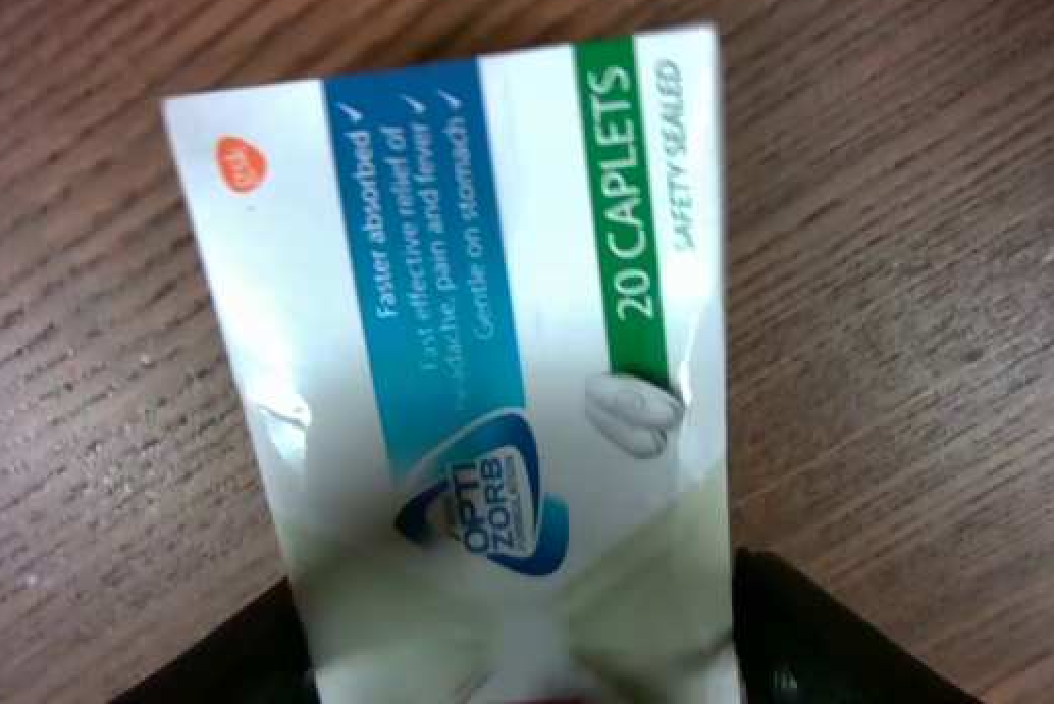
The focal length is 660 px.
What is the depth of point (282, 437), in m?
0.07
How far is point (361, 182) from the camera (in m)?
0.06
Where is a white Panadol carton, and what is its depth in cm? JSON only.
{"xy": [457, 211], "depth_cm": 5.9}
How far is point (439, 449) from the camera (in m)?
0.07
